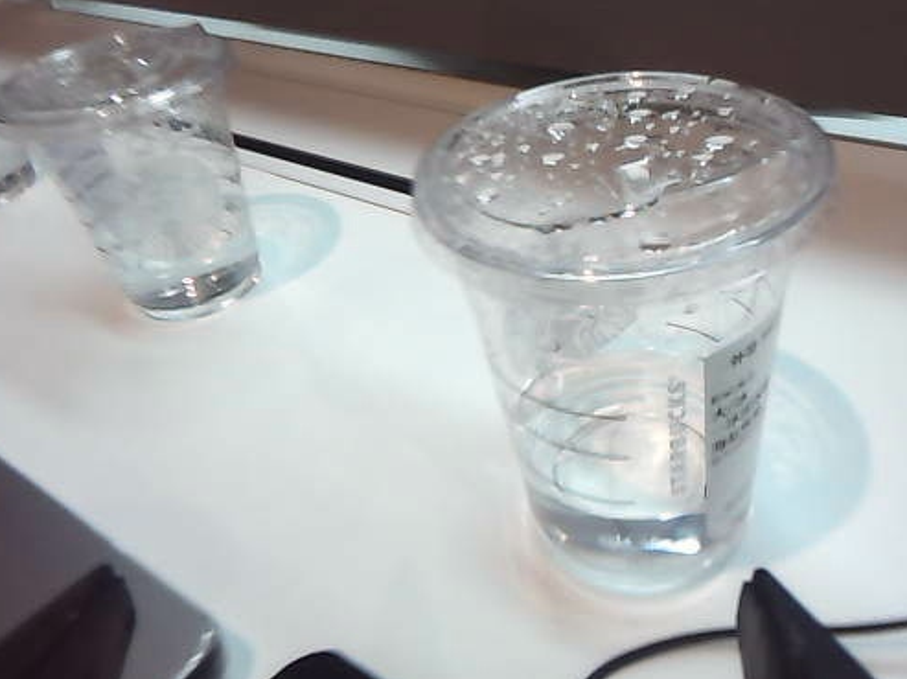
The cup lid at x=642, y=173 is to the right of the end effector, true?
Yes
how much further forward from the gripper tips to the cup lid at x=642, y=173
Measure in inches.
Roughly 4.3 inches
